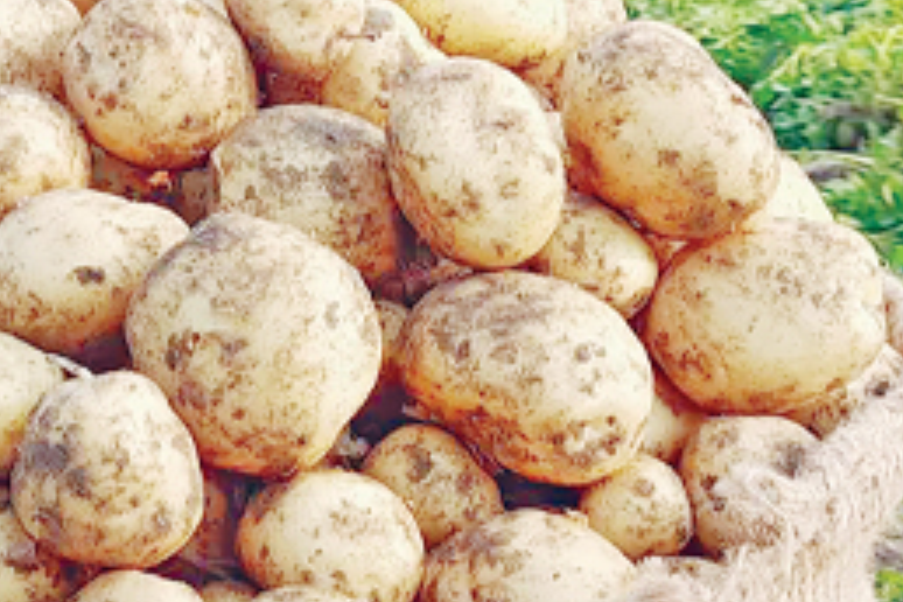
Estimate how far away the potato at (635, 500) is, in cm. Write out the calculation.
Opposite edges: (622, 468), (678, 555)
Real size ≈ 13.4 cm
Apparent size = √((678 − 622)² + (555 − 468)²) = 103 px
Focal length ≈ 1640 px
Depth = focal length × real size ÷ apparent size = 1640 × 13.4 ÷ 103 = 213.4 cm
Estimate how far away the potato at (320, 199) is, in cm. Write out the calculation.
Opposite edges: (215, 198), (393, 198)
Real size ≈ 25.2 cm
Apparent size = 393 − 215 = 178 px
Depth = focal length × real size ÷ apparent size = 1640 × 25.2 ÷ 178 = 232.2 cm
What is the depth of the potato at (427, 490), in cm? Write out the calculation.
Opposite edges: (392, 430), (473, 523)
Real size ≈ 16.4 cm
Apparent size = √((473 − 392)² + (523 − 430)²) = 123 px
Depth = focal length × real size ÷ apparent size = 1640 × 16.4 ÷ 123 = 218.7 cm
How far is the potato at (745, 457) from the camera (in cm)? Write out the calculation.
Opposite edges: (795, 421), (702, 551)
Real size ≈ 20.8 cm
Apparent size = √((795 − 702)² + (551 − 421)²) = 160 px
Depth = focal length × real size ÷ apparent size = 1640 × 20.8 ÷ 160 = 213.2 cm
